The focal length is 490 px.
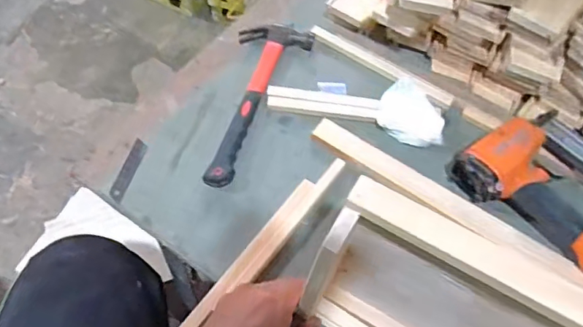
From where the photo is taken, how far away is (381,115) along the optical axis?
622 millimetres

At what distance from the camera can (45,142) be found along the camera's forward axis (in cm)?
115.2

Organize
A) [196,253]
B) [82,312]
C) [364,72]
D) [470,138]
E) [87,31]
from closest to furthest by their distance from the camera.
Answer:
[82,312]
[196,253]
[470,138]
[364,72]
[87,31]

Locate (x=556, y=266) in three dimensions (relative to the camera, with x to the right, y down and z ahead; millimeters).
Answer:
(288, 112, 546)

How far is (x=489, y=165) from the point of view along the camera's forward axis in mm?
563

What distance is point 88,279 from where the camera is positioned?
1.577 feet

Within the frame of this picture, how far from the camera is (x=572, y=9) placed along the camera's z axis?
0.584m

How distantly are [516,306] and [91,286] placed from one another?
37.7 cm

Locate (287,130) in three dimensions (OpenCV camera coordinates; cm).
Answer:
(-0.5, -4.3, 62.8)

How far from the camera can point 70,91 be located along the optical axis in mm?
1233

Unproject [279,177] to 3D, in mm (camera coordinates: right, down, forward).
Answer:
(-15, 16, 596)

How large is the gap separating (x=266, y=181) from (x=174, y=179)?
108 millimetres

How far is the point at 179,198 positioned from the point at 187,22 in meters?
0.953

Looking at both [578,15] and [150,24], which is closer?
[578,15]

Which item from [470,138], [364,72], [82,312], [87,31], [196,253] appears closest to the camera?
[82,312]

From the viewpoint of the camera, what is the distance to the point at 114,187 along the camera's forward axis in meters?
0.564

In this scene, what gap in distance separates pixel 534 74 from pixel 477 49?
0.250 ft

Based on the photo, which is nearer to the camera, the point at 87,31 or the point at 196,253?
the point at 196,253

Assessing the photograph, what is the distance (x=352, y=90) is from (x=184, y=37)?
2.744ft

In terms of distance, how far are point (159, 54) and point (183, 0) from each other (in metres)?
0.169

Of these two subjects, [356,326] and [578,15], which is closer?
[356,326]

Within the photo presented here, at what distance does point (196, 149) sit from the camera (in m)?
0.597

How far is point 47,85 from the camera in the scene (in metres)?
1.216
